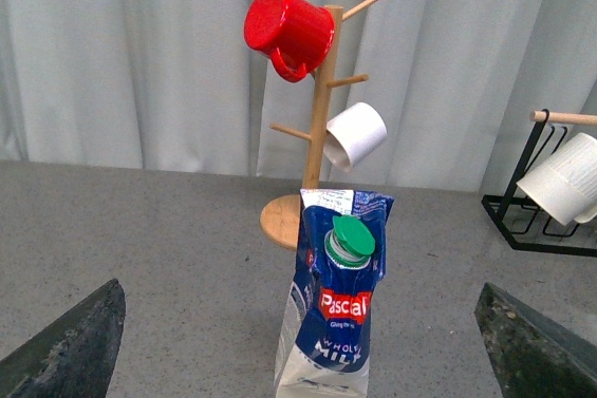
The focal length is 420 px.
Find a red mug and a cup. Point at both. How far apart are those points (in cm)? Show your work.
Red mug: at (287, 30), depth ≈ 41.0 cm
Cup: at (356, 132), depth ≈ 52.5 cm
Offset across the image ≈ 12.1 cm
Depth offset = 52.5 − 41.0 = 11.5 cm
Total distance = √(offset across the image² + depth offset²) = √(12.1² + 11.5²) = 16.7 cm
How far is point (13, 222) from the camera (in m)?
0.585
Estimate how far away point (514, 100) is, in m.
0.662
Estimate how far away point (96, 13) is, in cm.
59.6
